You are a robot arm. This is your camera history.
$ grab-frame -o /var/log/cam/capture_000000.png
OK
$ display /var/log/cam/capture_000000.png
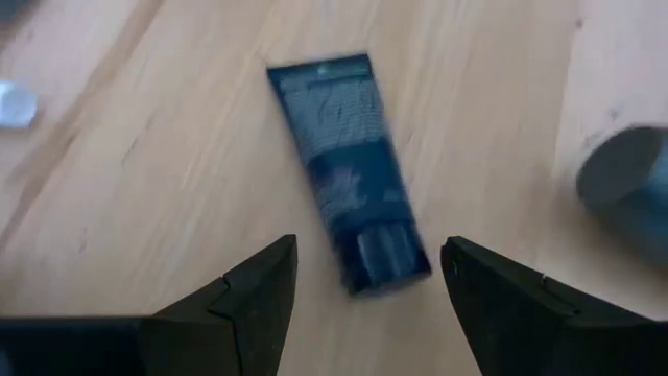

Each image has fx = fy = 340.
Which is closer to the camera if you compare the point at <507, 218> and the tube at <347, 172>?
the tube at <347, 172>
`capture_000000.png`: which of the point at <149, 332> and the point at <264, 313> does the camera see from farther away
the point at <264, 313>
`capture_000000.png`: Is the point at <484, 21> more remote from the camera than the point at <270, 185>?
yes
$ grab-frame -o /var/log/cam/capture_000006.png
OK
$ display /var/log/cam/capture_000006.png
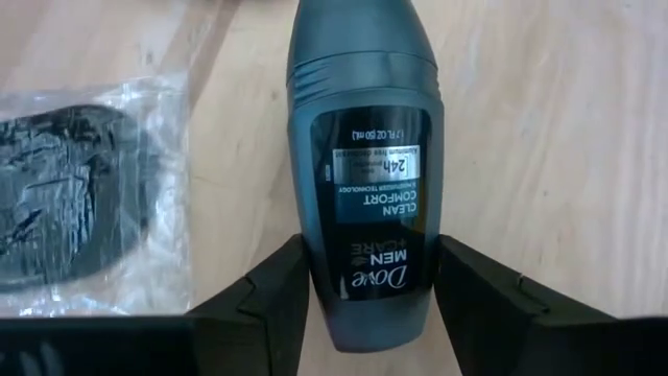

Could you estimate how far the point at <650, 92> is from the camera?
5.1 inches
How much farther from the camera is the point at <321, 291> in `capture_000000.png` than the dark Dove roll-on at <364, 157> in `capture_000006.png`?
1.4 inches
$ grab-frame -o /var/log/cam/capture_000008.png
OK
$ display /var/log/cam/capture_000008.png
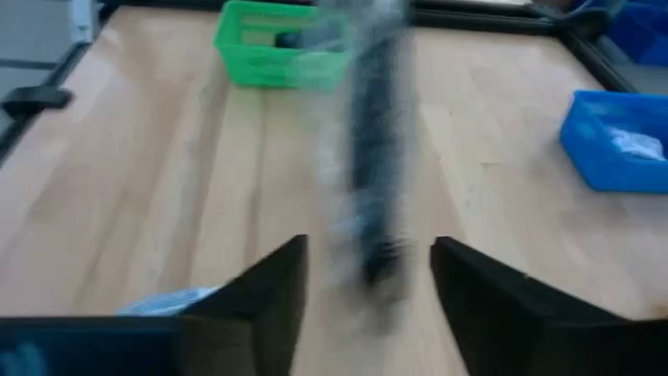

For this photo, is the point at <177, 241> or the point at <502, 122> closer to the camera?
the point at <177, 241>
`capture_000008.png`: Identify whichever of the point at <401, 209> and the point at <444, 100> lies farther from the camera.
the point at <444, 100>
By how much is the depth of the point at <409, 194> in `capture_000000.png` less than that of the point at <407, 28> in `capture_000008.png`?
16.4 inches
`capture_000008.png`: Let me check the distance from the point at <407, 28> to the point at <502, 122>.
9.4 inches
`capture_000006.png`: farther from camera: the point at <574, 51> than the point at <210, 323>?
yes
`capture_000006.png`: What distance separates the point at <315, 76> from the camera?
3.3 inches
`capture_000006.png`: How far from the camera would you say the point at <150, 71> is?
5.9 inches
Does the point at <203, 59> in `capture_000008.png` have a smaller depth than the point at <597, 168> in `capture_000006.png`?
no
